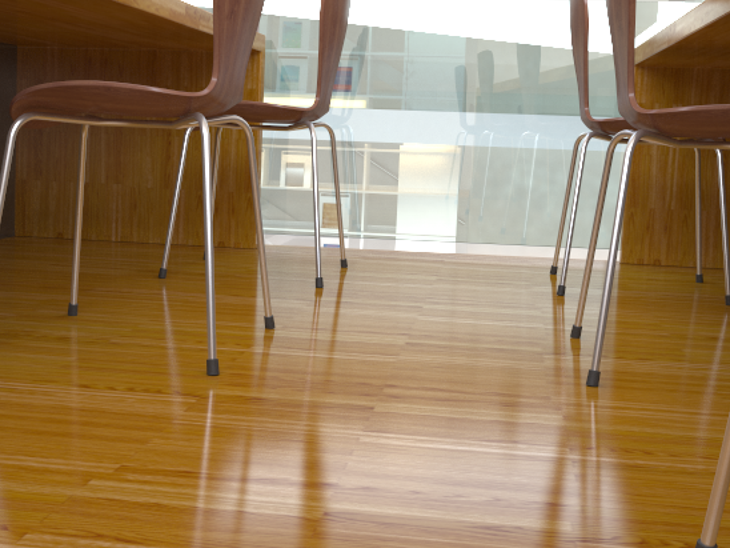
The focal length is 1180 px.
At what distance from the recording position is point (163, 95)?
165 cm

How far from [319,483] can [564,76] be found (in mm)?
2432

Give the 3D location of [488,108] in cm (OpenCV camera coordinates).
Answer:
(35, -48, 342)

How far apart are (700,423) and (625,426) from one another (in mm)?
105

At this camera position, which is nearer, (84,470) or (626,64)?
(84,470)

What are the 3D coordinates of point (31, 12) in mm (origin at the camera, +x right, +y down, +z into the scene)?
(-663, -519, 2308)

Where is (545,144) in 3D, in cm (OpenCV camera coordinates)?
(52, -37, 342)

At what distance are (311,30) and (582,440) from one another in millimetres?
2241

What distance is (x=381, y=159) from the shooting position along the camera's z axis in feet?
11.3

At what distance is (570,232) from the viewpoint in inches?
105

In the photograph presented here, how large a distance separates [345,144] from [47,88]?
1833mm

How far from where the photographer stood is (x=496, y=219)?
3.45 m

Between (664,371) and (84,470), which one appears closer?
(84,470)

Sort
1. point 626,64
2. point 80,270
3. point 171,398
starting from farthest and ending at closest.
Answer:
point 80,270 → point 626,64 → point 171,398

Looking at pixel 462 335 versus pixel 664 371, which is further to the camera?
pixel 462 335

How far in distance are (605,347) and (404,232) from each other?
58.7 inches

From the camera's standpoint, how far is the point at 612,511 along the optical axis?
3.73 feet

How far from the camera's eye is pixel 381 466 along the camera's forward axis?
49.0 inches

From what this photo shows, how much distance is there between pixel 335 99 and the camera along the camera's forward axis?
11.2ft

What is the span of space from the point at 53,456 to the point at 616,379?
88 centimetres

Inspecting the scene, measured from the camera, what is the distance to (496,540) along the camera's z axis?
1036 millimetres

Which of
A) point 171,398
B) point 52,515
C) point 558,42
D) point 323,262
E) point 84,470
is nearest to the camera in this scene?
point 52,515

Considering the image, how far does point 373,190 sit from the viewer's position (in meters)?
3.46
